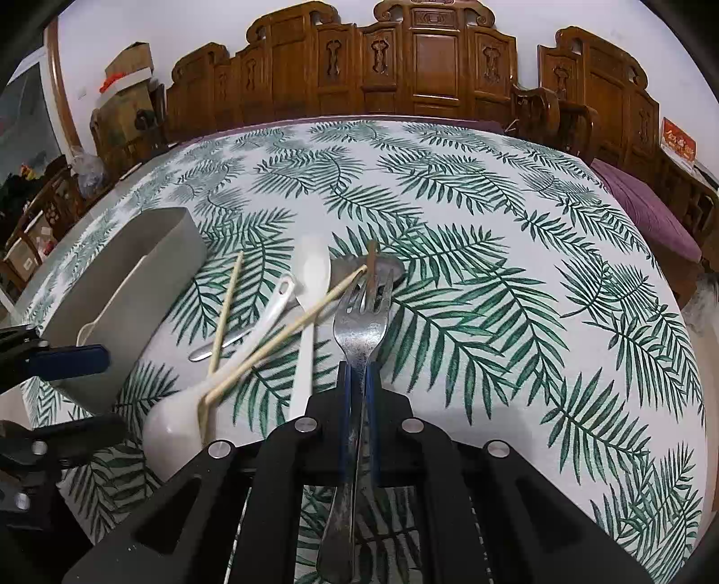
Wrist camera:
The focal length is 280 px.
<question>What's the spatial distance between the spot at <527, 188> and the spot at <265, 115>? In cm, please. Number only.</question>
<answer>139.6</answer>
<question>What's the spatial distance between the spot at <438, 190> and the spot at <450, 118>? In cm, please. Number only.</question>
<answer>95.8</answer>
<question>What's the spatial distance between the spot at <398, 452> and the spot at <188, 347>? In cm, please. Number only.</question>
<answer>17.9</answer>
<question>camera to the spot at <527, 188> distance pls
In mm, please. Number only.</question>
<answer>298</answer>
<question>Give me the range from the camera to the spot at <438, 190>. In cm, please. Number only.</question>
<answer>29.4</answer>
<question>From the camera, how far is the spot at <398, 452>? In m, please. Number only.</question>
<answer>0.073</answer>
